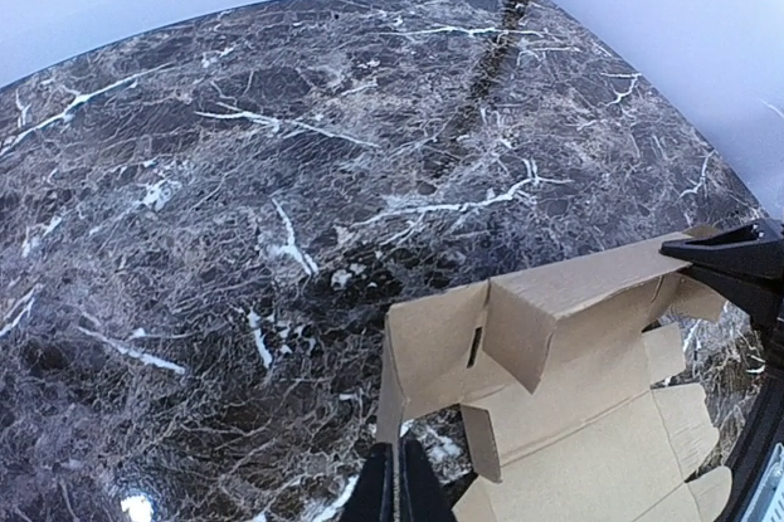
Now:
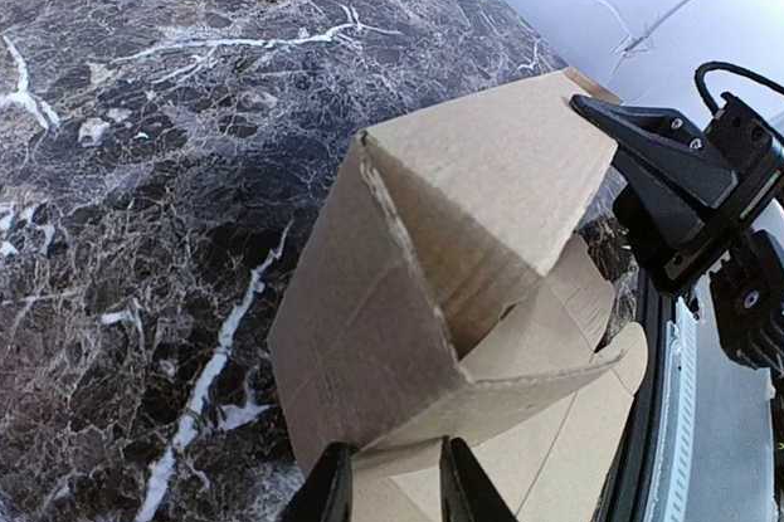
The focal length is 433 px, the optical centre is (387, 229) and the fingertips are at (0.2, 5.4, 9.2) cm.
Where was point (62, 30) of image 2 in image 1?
[314, 197]
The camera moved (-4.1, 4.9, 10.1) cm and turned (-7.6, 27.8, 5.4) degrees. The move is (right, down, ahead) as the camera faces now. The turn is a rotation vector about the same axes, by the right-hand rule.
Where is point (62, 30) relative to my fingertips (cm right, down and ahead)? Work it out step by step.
Match in image 1: (314, 197)
Lens distortion: too large to triangulate
Depth ≈ 16.0 cm
Right of the camera ≈ -16.5 cm
Down from the camera ≈ -10.1 cm
Offset = (right, down, depth) - fingertips = (-16.5, -10.1, 16.0) - (0.2, 5.4, 9.2) = (-16.7, -15.5, 6.8) cm
Would closing now pinch that exact spot? no
